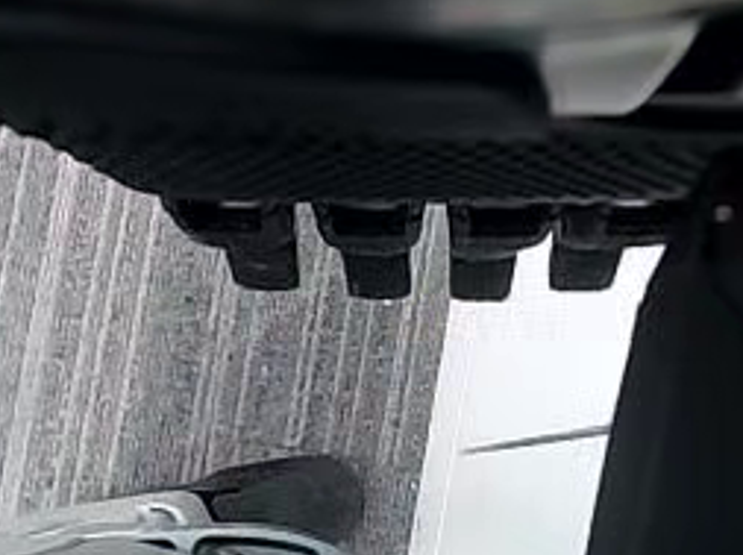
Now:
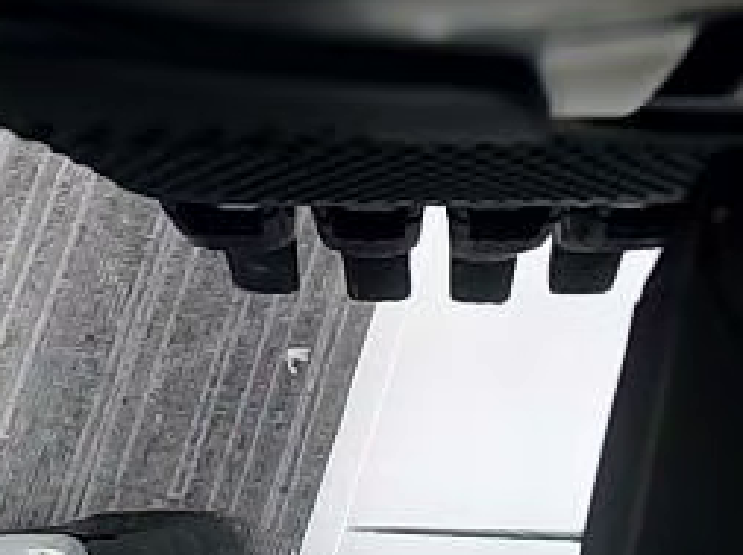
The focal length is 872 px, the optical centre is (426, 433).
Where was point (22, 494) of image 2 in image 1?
[150, 460]
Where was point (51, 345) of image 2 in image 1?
[154, 313]
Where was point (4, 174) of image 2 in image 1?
hidden
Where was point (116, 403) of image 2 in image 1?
[222, 361]
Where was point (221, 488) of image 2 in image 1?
[334, 431]
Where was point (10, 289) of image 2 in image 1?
[108, 265]
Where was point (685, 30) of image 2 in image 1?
on the gripper
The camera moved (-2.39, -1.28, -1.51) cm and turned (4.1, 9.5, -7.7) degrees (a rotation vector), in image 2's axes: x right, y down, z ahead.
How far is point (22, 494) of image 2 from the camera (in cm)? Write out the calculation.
Match in image 1: (150, 460)
Lens distortion: small
With the camera's turn undone = (150, 460) rotated by (-4.1, -9.5, 7.7) degrees = (-26, 476)
Shift in x = -26 − 22 = -48 px
Pixels from centre = -26 − 426 = -452 px
Depth = (focal length × move right − pixels from centre × move ahead) / shift = (872 × (-2.39) − (-452) × (-1.51)) / (-48) = (-2084.08 − 682.52) / (-48) = -2766.6 / (-48) = 57.6 cm
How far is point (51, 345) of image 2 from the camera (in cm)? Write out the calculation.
Match in image 1: (154, 313)
Lens distortion: small
With the camera's turn undone = (154, 313) rotated by (-4.1, -9.5, 7.7) degrees = (5, 323)
Shift in x = 5 − 51 = -46 px
Pixels from centre = 5 − 426 = -421 px
Depth = (focal length × move right − pixels from centre × move ahead) / shift = (872 × (-2.39) − (-421) × (-1.51)) / (-46) = (-2084.08 − 635.71) / (-46) = -2719.79 / (-46) = 59.1 cm
